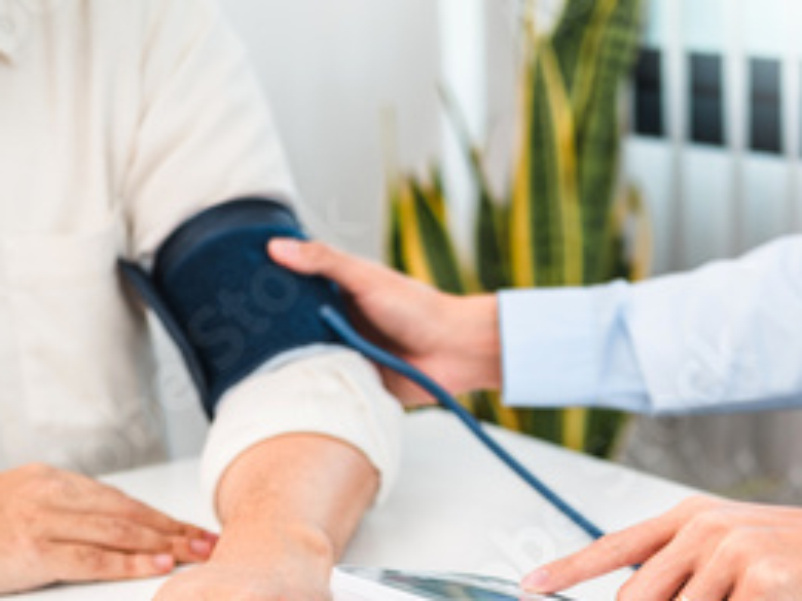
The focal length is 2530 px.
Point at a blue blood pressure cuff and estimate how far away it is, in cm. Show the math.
Location: (232, 294)
Opposite edges: (198, 214), (260, 365)
Span in the image = sqrt((260 - 198)^2 + (365 - 214)^2) = 163 px
Real span: about 10.1 cm
Distance = focal length * real span / span in the image = 2530 * 10.1 / 163 = 156.8 cm
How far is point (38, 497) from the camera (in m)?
1.403
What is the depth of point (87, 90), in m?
1.597
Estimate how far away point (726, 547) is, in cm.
127.2
